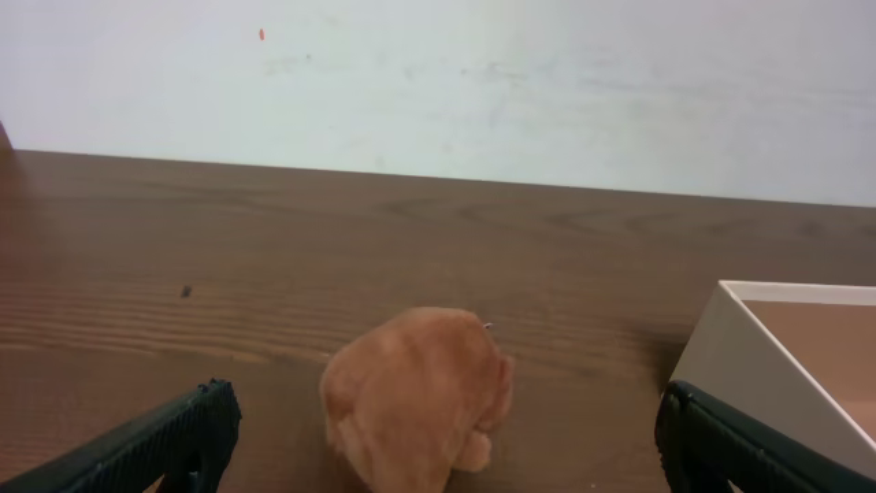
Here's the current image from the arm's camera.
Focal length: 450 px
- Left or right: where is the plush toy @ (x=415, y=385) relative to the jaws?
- left
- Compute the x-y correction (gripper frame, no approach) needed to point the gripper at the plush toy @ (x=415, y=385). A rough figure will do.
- It's 0.01 m left and 0.08 m down.
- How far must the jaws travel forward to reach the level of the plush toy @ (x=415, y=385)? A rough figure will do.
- The plush toy @ (x=415, y=385) is 0.09 m ahead.
